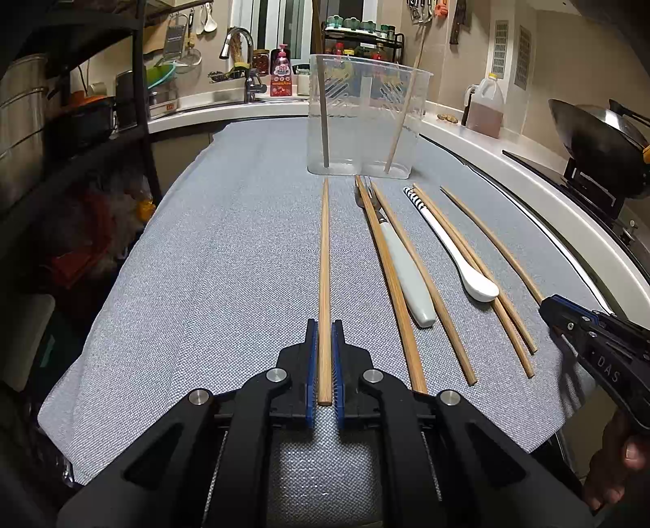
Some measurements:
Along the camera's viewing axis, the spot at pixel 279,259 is 176 mm out.
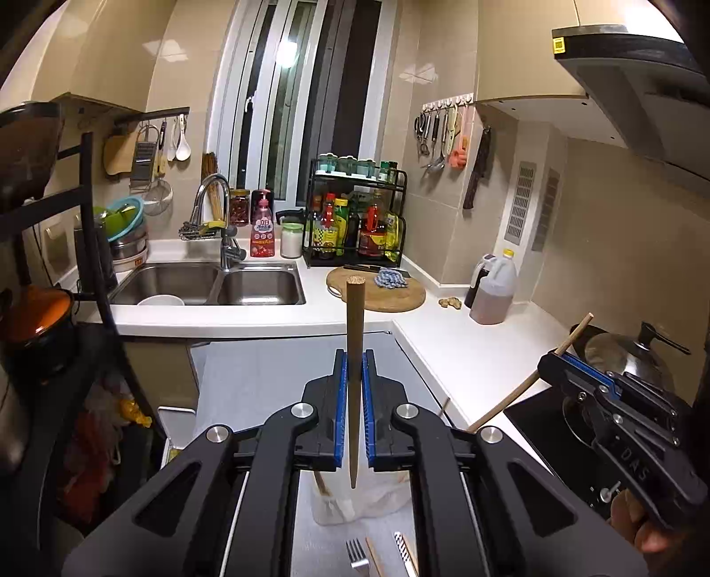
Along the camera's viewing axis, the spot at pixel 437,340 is 711 mm out.
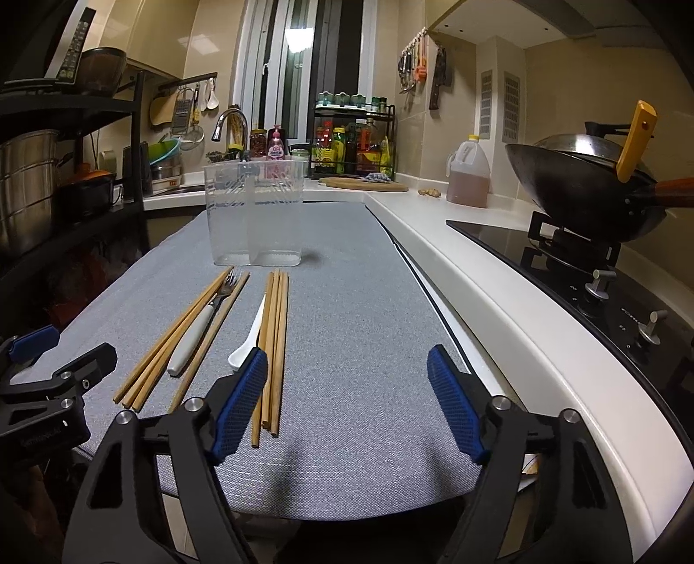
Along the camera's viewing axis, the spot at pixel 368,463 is 134 mm out.
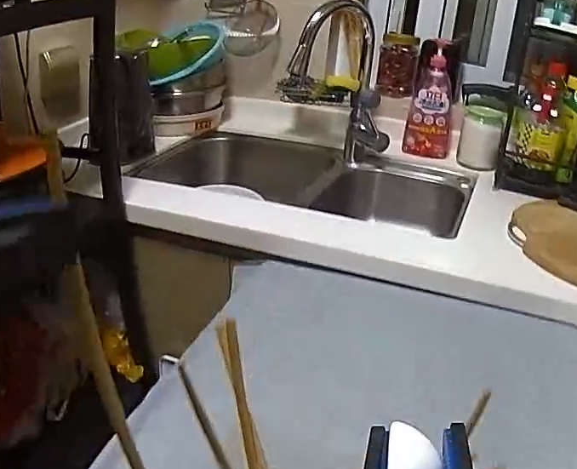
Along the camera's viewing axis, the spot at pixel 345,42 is 1287 mm out.
